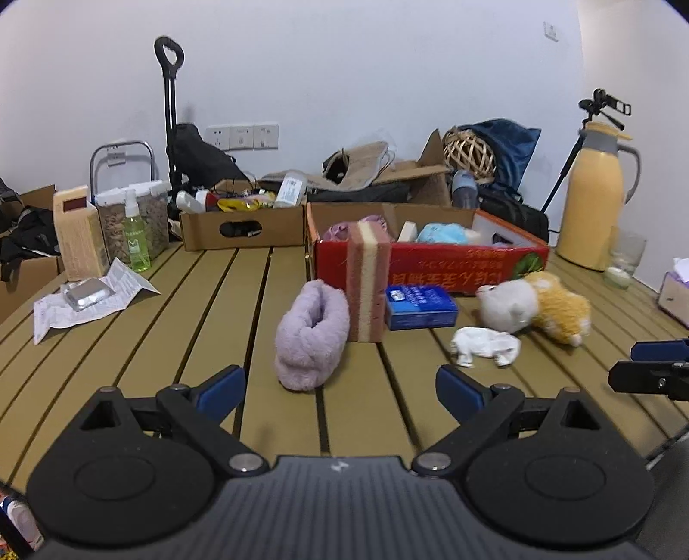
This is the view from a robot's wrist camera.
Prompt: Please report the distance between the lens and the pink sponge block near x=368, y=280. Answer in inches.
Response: 10 in

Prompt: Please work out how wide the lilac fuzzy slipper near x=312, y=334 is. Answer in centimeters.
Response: 5 cm

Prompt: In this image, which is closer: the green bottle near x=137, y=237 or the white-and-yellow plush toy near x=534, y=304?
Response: The white-and-yellow plush toy

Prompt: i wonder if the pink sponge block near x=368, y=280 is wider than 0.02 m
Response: Yes

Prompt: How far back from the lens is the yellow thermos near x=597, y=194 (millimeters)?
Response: 462 mm

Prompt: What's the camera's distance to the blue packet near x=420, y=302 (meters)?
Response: 0.31 m

